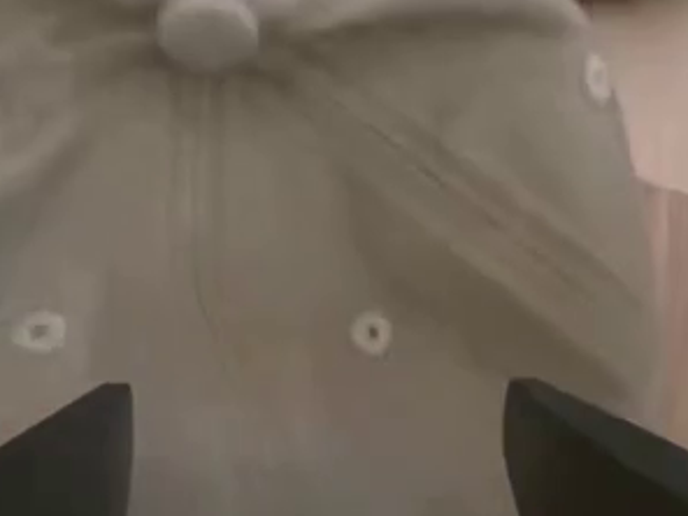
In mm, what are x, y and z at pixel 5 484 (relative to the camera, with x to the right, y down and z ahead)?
(-31, 21, 66)

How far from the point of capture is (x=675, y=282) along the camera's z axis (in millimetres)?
224

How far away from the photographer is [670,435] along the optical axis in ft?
0.685

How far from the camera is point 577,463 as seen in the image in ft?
0.294

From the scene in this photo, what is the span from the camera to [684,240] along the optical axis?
0.752 feet

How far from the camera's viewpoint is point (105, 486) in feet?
0.278

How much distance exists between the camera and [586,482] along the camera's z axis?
0.288ft

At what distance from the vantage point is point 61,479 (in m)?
0.071

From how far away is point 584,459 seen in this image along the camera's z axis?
8.9cm

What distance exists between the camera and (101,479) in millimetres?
83
